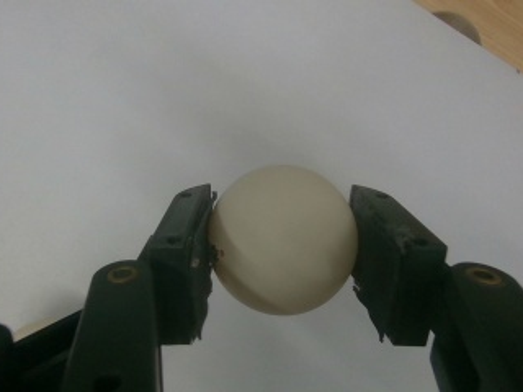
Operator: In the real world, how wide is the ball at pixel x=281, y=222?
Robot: Around 37 mm
